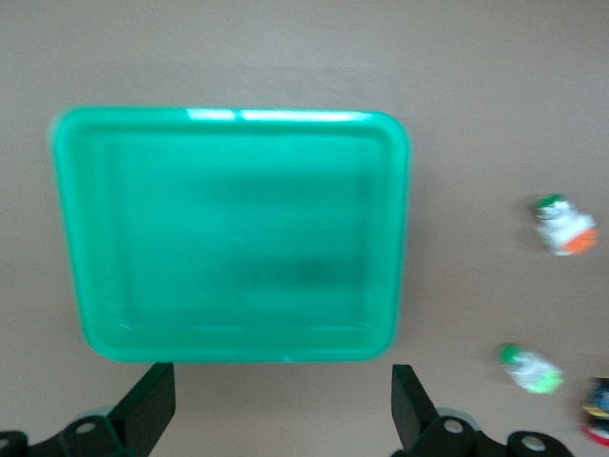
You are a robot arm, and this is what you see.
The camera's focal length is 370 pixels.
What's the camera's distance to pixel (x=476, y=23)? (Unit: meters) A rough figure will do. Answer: 0.34 m
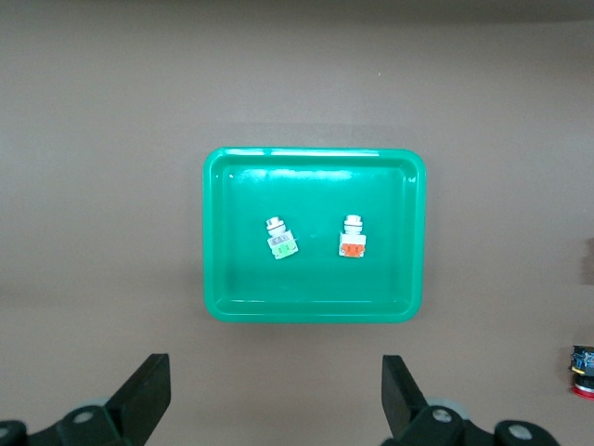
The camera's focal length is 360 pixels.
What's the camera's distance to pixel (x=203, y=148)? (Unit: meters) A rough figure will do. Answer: 0.55 m
